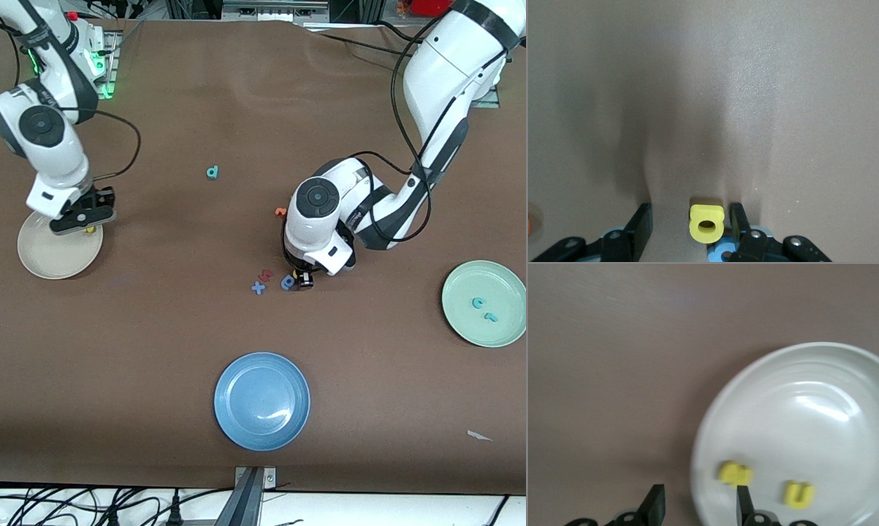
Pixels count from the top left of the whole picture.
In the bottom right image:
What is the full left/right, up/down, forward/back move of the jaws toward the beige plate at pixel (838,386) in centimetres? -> Right: 11.6 centimeters, up: 7.7 centimeters, forward: 4.9 centimeters
